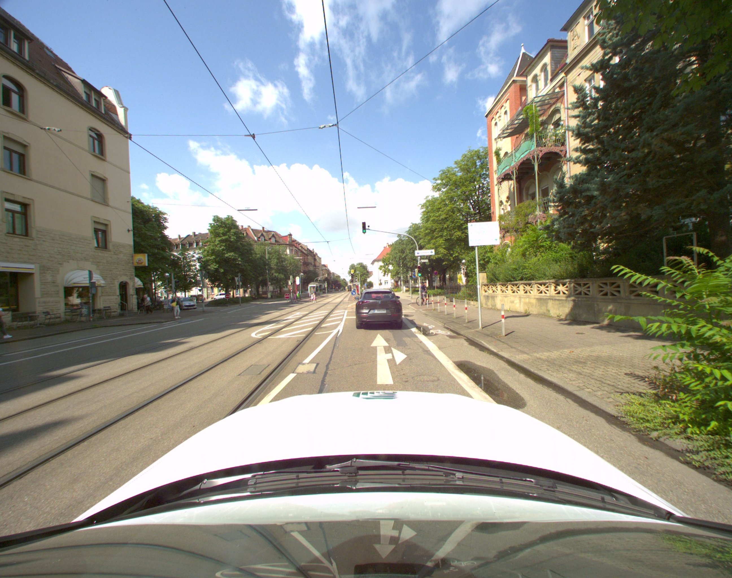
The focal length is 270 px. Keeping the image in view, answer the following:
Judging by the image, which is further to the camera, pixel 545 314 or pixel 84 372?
pixel 545 314

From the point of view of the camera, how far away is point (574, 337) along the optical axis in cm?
687

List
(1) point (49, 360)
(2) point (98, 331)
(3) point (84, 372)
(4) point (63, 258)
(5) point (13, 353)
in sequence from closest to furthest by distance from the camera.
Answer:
(3) point (84, 372) < (1) point (49, 360) < (5) point (13, 353) < (2) point (98, 331) < (4) point (63, 258)

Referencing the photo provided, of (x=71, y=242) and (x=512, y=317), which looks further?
(x=71, y=242)

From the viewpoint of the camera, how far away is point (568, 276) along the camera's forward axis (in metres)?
9.78

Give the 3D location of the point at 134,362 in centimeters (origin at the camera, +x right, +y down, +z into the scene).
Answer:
(-562, 175, 649)

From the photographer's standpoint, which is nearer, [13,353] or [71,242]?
[13,353]

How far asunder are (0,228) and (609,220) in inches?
1041

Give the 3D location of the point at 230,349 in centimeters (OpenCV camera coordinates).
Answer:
(-376, 163, 731)

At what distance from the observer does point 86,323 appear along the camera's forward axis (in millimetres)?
17311

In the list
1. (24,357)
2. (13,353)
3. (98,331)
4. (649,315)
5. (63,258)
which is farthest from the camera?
(63,258)

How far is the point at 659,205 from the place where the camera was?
5.23 meters

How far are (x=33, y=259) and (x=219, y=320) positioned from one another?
11272mm

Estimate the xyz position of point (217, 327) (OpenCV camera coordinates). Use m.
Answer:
(-7.14, 1.84, 12.73)

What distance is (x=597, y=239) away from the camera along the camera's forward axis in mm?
8372

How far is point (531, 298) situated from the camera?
11413 mm

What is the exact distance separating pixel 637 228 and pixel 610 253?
208 centimetres

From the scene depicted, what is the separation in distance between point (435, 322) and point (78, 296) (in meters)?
29.0

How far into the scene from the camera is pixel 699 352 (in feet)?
9.05

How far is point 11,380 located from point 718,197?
1579cm

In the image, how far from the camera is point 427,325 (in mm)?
11080

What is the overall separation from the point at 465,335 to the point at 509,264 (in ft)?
22.0

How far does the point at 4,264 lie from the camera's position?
48.2ft
